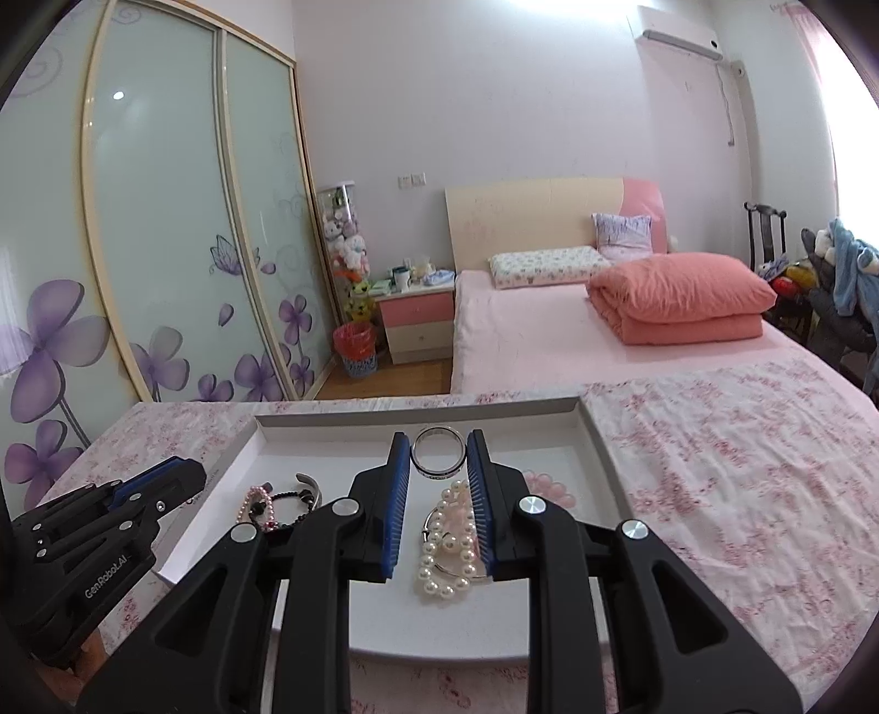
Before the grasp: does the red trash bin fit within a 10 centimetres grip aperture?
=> no
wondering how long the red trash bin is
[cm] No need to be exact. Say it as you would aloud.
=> thirty-six centimetres
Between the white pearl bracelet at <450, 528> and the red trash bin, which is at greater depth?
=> the red trash bin
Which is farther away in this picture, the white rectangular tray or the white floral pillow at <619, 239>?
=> the white floral pillow
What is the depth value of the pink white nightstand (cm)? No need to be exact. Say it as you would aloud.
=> two hundred two centimetres
